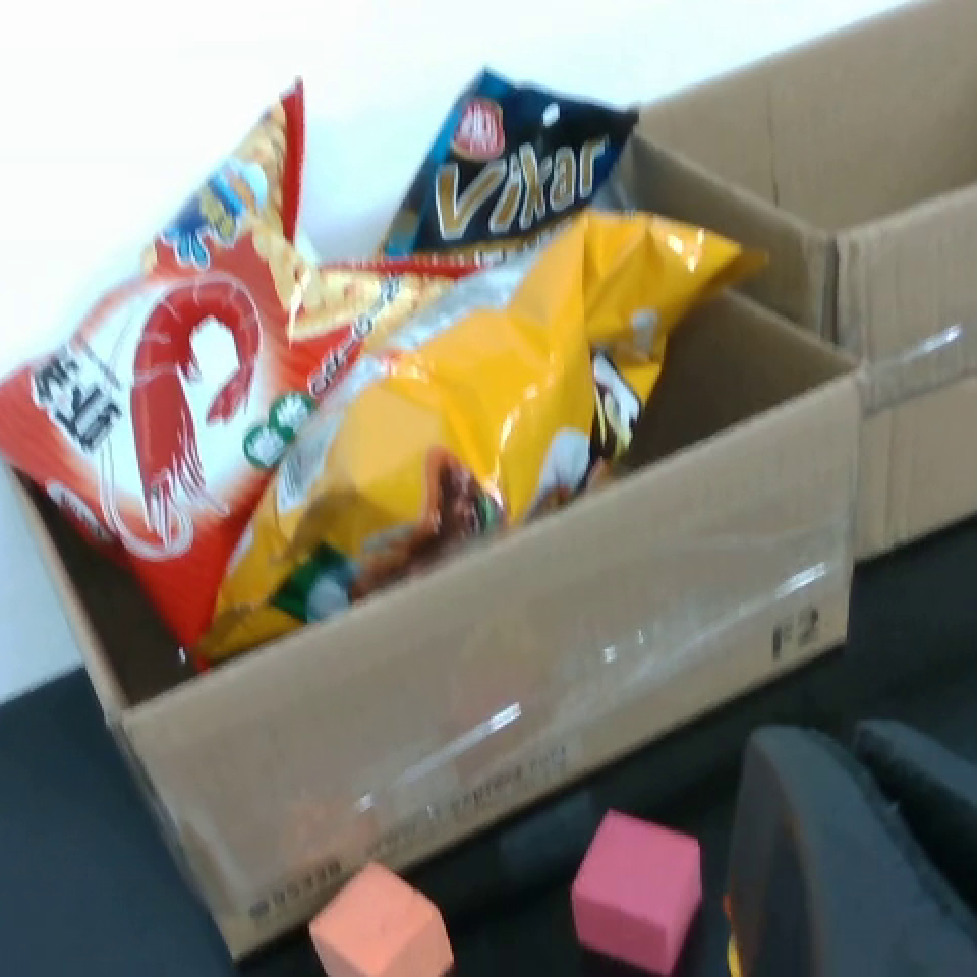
The yellow packet @ 481,416, length end to end (inches)? Tell me briefly.
9.0 inches end to end.
